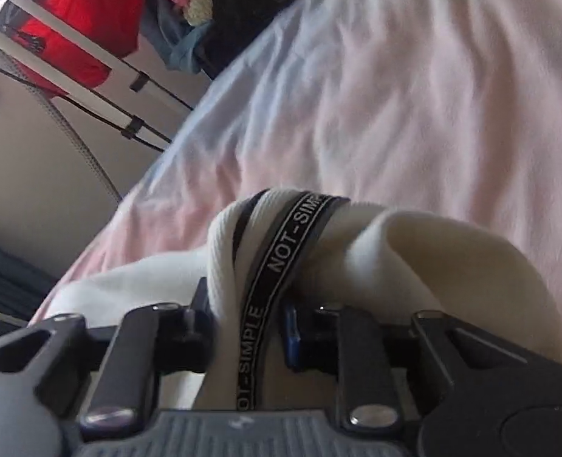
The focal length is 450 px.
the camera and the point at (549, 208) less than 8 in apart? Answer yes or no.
Yes
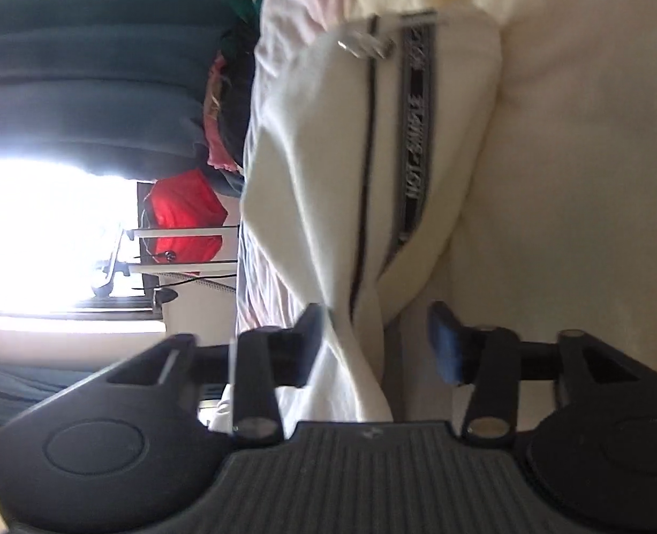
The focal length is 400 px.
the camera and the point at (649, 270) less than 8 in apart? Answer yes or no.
Yes
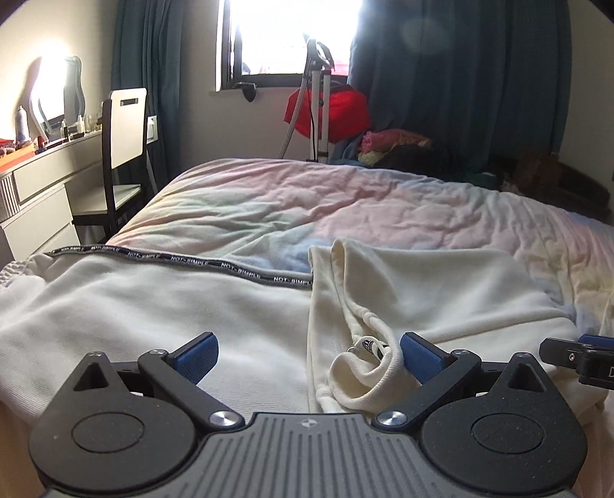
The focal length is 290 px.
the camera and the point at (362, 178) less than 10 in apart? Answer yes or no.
No
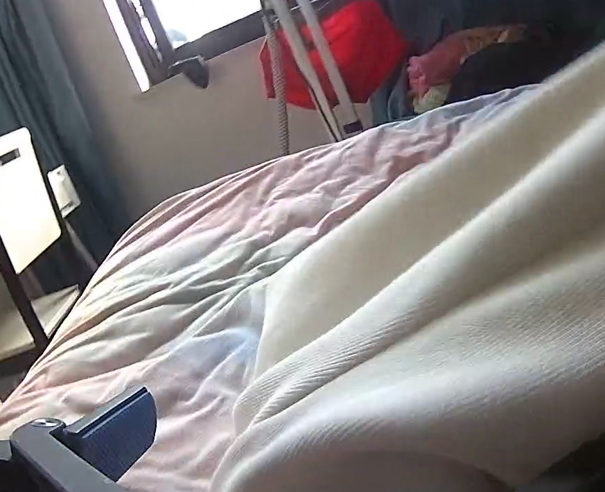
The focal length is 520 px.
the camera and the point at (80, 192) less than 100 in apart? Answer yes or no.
Yes
